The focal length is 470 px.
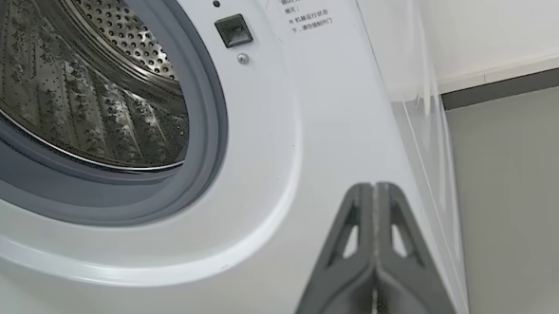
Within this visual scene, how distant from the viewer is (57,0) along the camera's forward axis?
0.77m

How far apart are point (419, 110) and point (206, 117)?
0.795 feet

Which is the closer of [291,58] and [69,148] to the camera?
[291,58]

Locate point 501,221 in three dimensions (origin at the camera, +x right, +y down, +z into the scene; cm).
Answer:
(35.7, 10.4, 70.5)

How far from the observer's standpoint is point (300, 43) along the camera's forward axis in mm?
335

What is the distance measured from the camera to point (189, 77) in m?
0.40

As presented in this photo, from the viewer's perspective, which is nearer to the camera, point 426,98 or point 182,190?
point 182,190

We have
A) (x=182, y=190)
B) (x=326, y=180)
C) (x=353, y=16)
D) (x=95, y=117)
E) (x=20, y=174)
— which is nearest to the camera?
(x=353, y=16)

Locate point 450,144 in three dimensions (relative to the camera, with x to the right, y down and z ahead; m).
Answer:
(0.331, -0.026, 0.872)

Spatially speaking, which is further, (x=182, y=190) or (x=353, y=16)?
(x=182, y=190)

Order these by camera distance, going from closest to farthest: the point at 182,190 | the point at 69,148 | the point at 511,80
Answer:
the point at 182,190, the point at 69,148, the point at 511,80

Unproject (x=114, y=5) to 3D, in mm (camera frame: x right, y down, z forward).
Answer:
(-262, -246, 817)

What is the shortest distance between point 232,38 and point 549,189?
604mm

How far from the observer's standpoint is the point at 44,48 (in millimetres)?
717

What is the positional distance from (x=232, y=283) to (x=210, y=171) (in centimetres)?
15.0

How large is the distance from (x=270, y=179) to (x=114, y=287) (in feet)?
0.89

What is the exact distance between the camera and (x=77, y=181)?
587 millimetres

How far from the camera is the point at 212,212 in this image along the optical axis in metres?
0.50

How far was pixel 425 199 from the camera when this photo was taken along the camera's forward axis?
41.9cm

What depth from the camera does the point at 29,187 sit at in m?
0.56

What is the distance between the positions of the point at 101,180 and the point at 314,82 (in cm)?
34.9

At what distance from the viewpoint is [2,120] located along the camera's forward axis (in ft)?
1.97

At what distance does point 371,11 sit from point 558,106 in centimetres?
69.5
